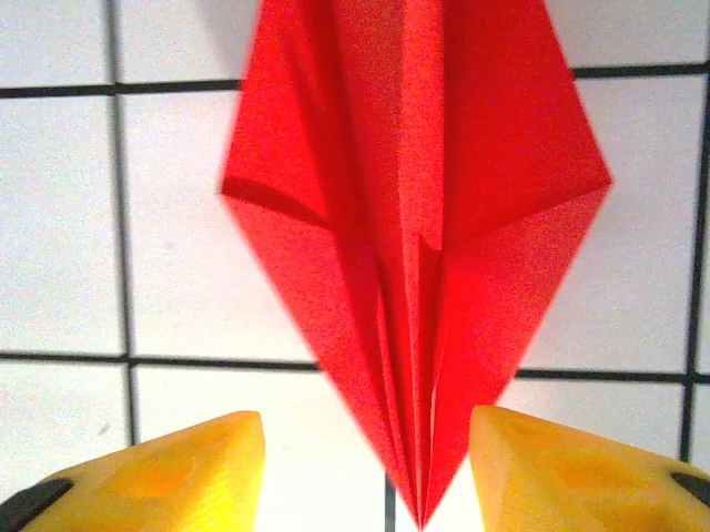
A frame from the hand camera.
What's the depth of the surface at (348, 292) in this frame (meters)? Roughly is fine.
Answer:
Around 0.14 m
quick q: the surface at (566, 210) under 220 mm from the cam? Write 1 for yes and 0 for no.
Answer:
1
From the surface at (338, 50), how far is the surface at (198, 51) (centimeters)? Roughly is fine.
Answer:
Around 5 cm
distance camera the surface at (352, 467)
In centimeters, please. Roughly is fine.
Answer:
Around 16 cm
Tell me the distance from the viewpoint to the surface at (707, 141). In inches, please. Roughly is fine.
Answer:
Around 5 in
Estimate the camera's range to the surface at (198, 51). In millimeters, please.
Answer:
Around 152 mm
